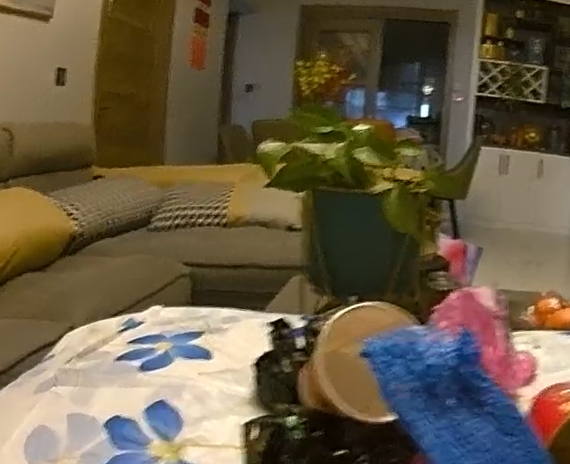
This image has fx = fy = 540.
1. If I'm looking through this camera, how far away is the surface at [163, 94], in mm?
The surface at [163, 94] sits about 3625 mm away.
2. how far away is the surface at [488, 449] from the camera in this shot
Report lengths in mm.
Depth: 246 mm.
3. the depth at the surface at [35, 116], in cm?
The depth is 231.9 cm.
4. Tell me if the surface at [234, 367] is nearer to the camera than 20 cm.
no
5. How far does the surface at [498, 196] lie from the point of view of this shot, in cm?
477.2 cm or so.
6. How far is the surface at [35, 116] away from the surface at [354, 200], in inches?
84.2 in or so.
